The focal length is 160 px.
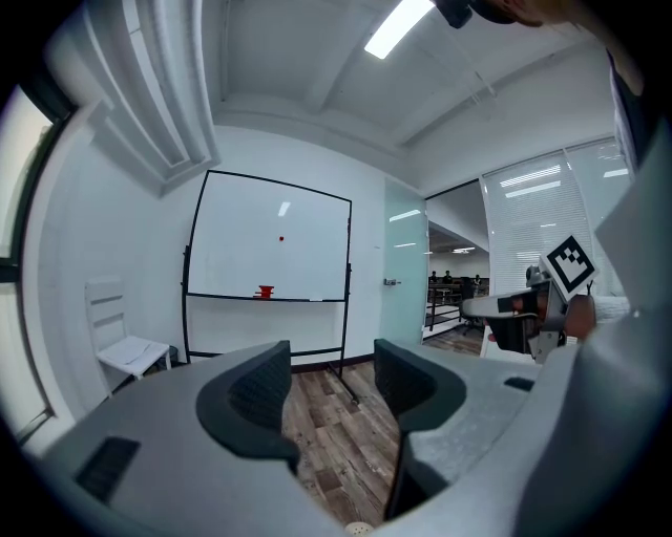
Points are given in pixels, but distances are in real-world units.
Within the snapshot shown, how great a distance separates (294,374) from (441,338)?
261.7 centimetres

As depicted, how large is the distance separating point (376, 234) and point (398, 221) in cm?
44.9

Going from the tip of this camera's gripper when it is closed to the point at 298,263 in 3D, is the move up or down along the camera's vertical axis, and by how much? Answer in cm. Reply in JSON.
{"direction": "up", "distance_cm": 5.9}

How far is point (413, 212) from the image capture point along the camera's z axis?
2.184 m

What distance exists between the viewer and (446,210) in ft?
9.295

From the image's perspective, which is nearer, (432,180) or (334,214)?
(334,214)

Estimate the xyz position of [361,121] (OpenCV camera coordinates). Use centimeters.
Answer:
(43.1, -244.8, 213.7)

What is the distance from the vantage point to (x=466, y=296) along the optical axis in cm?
279.0

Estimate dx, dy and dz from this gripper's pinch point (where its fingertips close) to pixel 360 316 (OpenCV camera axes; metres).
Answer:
(0.268, 0.536, 1.634)

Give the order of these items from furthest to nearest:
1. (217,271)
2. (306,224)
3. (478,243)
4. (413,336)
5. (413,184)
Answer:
(478,243), (413,184), (413,336), (306,224), (217,271)

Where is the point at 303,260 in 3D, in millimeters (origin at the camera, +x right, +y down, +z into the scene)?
(-249, -30, 1202)

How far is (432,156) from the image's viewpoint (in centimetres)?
218.6

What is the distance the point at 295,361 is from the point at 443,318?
320.2 cm

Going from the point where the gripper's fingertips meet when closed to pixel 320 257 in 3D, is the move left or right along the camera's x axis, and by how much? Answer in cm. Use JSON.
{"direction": "left", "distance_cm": 13.3}

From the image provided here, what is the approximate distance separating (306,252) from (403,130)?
284.8 cm

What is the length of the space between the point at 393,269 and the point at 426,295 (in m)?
0.786

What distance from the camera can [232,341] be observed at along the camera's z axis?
1.212m

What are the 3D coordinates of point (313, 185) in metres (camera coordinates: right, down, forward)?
(-0.246, -0.855, 1.591)

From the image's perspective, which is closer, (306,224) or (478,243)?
(306,224)

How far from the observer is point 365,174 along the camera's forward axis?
74.92 inches

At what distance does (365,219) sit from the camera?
1.843 meters

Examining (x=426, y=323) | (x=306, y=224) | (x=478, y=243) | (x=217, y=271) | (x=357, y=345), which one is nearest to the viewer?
(x=217, y=271)

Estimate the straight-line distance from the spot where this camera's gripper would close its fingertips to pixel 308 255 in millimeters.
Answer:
1137

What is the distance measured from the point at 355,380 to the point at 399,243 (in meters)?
1.713

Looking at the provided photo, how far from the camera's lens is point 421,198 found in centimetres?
230.0

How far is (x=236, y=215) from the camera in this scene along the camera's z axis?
3.279ft
